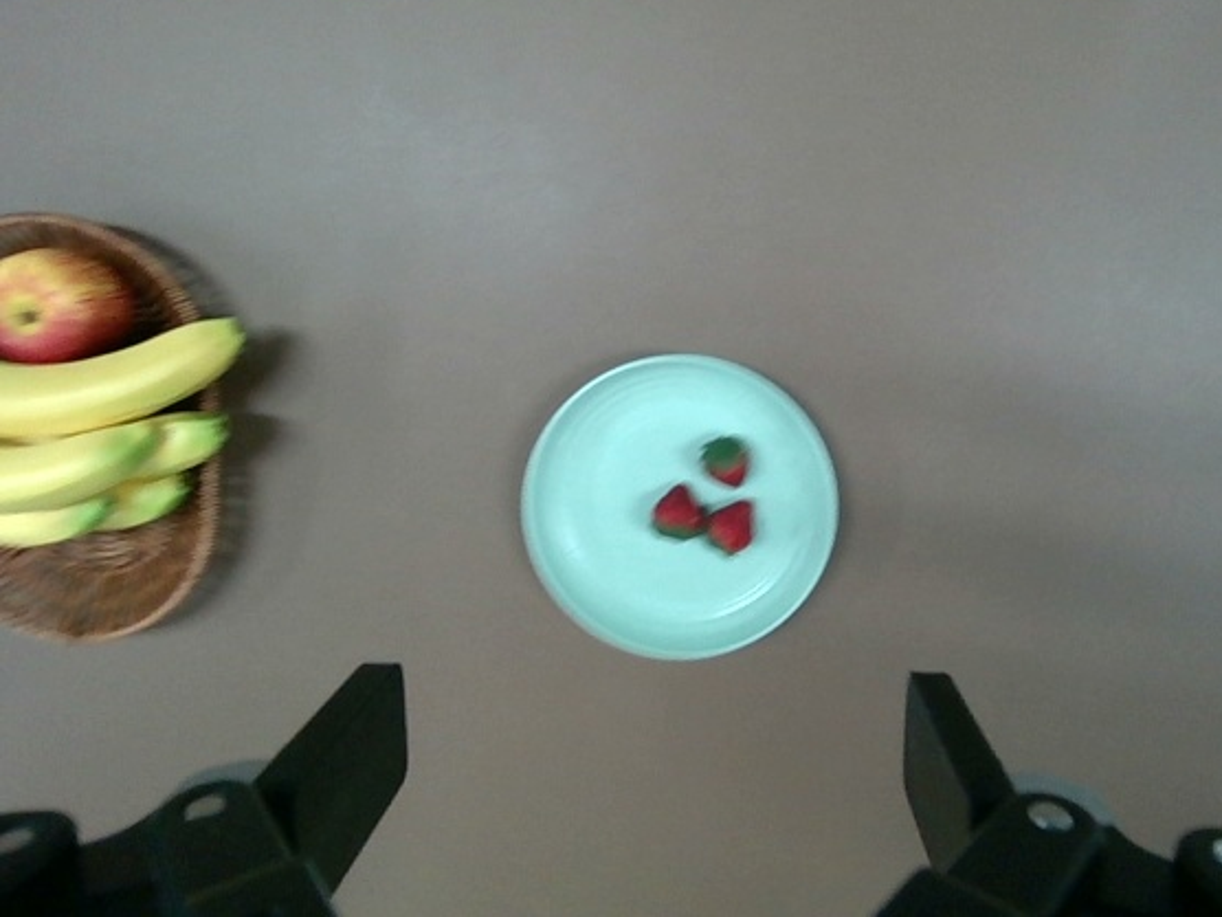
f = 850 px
(1) Teleop here, how wide is the mint-green plate at 656,597 so I can set the jaws in cm? Answer in JSON.
Solution: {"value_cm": 20.3}
(2) Depth reading at the mint-green plate at 656,597 in cm? Answer in JSON.
Solution: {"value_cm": 57.1}
(3) Estimate the distance from the camera to the red strawberry at 682,520. I need it in cm. Answer in JSON.
Solution: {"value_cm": 53.6}
